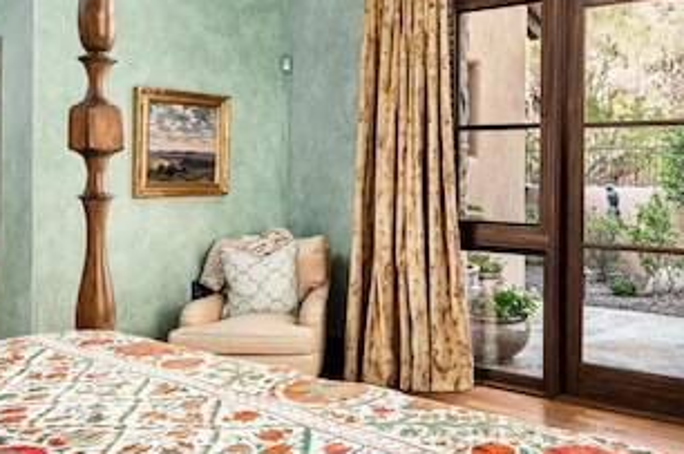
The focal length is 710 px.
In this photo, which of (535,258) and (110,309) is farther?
(535,258)

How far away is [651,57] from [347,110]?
1919 mm

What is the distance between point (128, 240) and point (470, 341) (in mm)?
1975

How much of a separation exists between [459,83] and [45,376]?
2.94 m

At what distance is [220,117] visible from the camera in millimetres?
4553

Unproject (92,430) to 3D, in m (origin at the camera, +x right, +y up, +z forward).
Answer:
(-0.40, -0.33, 1.30)

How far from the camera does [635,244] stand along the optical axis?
3.38 meters

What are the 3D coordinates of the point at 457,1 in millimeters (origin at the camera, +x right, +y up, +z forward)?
(669, 1313, 3977)

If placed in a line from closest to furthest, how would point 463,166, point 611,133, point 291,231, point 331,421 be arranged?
point 331,421 < point 611,133 < point 463,166 < point 291,231

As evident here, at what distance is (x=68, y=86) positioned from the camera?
3.89 meters

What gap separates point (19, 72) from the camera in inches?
155

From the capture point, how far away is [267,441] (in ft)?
3.94

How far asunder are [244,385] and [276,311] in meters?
2.71

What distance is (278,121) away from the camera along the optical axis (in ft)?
16.0

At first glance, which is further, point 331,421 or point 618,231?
point 618,231

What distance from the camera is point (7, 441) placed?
1.27 meters

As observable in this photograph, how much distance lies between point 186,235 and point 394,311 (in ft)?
4.36

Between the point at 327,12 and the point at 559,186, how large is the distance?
1978 mm

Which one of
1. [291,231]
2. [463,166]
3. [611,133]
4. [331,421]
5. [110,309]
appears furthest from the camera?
[291,231]

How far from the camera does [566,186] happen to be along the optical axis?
11.8 feet

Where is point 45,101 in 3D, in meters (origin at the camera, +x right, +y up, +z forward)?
(-1.44, 0.64, 3.83)

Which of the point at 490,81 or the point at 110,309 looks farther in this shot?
the point at 490,81

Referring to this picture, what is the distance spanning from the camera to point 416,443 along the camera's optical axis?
3.77ft
